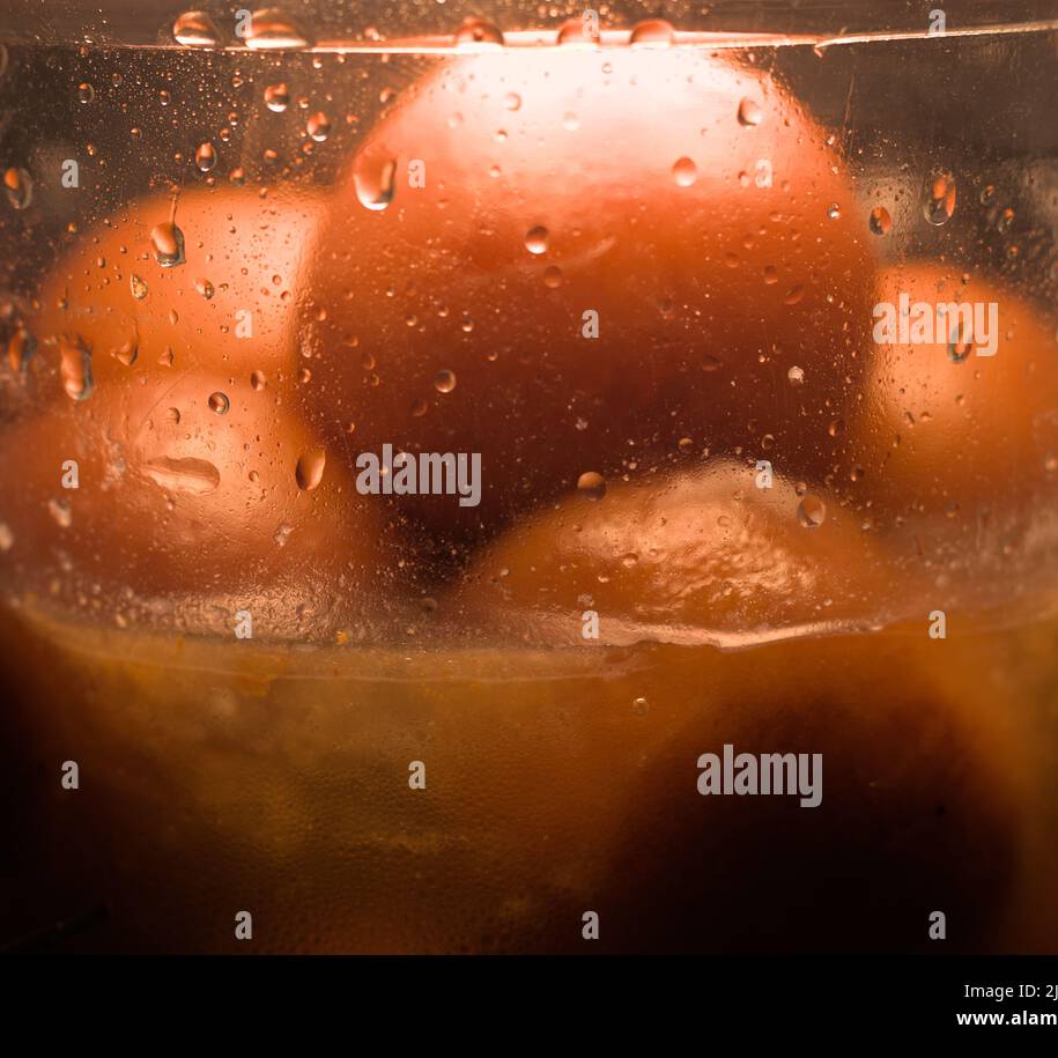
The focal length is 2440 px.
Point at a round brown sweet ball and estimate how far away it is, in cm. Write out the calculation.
Pixel: (584, 275)
Edge pixels: (304, 320), (864, 235)
Apparent span = √((864 − 304)² + (320 − 235)²) = 566 px
Physical span ≈ 4.2 cm
Depth = focal length × physical span / apparent span = 2440 × 4.2 / 566 = 18.1 cm
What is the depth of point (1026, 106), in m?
0.19
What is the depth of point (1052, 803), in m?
0.20
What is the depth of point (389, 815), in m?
0.19
